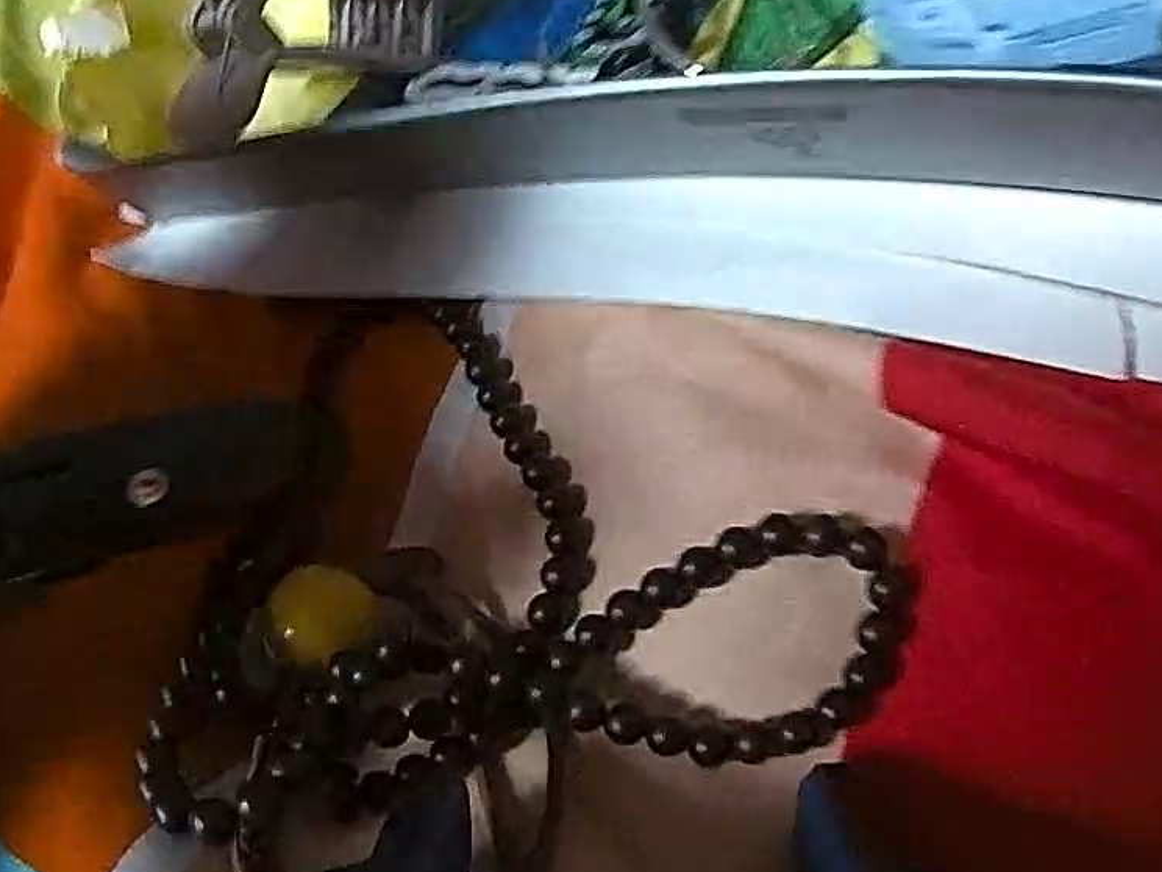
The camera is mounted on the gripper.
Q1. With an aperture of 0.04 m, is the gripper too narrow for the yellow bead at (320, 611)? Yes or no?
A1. no

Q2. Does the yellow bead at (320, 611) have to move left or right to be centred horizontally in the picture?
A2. right

